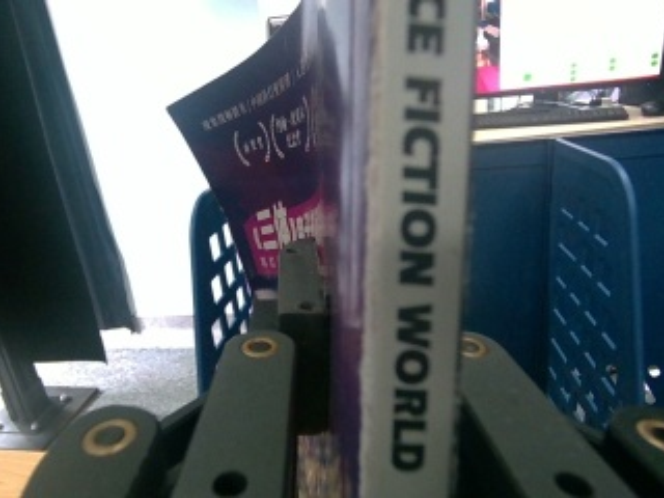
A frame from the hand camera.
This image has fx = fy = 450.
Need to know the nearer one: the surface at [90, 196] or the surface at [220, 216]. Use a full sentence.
Checking the surface at [90, 196] against the surface at [220, 216], the one with less depth is the surface at [220, 216].
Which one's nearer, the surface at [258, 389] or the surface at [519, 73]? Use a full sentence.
From the camera's viewpoint, the closer of the surface at [258, 389] and the surface at [519, 73] is the surface at [258, 389].
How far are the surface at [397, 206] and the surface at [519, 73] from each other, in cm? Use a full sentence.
In the real scene, the surface at [397, 206] and the surface at [519, 73] are separated by 175.8 cm, point to point.
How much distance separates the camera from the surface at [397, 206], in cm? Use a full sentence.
In camera coordinates, the surface at [397, 206] has a depth of 4.4 cm.
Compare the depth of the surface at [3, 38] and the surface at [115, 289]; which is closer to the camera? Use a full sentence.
Of the surface at [3, 38] and the surface at [115, 289], the shallower in depth is the surface at [3, 38].
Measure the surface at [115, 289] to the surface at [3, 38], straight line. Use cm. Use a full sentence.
The distance separating the surface at [115, 289] and the surface at [3, 38] is roughly 101.6 cm.
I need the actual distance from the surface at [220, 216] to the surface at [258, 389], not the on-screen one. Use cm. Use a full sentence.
The actual distance between the surface at [220, 216] and the surface at [258, 389] is close to 14.8 cm.
